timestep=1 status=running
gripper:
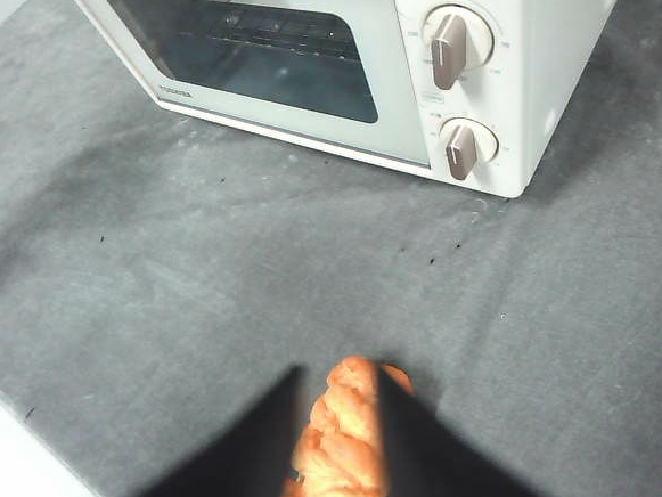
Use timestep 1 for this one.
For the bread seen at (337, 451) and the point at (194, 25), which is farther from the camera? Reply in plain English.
The point at (194, 25), it's more distant.

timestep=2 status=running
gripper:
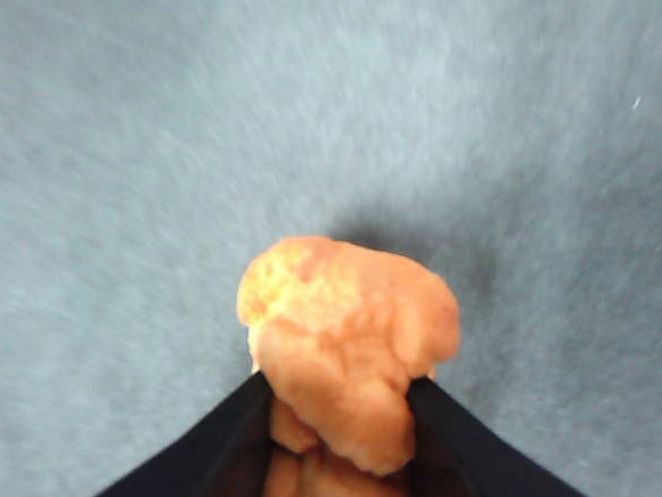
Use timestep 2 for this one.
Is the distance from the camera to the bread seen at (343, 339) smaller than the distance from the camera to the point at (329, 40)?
yes

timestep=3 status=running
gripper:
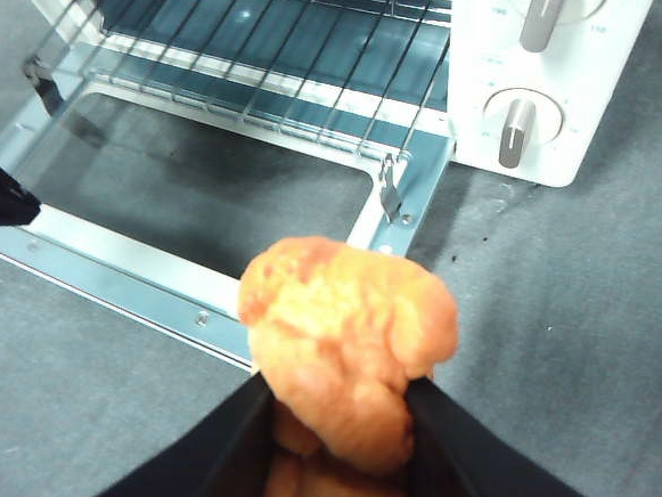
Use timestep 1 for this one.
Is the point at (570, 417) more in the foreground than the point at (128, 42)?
yes

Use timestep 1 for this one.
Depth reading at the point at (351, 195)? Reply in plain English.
That's 420 mm.

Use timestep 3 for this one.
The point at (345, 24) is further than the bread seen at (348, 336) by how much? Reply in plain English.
271 mm farther.

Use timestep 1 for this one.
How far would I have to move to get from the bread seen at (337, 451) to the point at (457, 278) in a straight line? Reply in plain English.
About 143 mm, straight-line.

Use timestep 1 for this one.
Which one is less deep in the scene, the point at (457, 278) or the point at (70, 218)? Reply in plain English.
I'd say the point at (457, 278).

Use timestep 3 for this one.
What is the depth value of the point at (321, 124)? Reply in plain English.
326 mm from the camera.

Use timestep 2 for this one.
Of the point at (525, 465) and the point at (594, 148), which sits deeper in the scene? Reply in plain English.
That would be the point at (594, 148).

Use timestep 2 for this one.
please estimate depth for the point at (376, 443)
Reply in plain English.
Its depth is about 93 mm.

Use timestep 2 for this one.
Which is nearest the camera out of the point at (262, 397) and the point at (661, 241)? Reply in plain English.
It looks like the point at (262, 397) is nearer.

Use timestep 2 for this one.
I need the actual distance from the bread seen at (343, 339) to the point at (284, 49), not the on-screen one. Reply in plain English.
Somewhere around 105 mm.

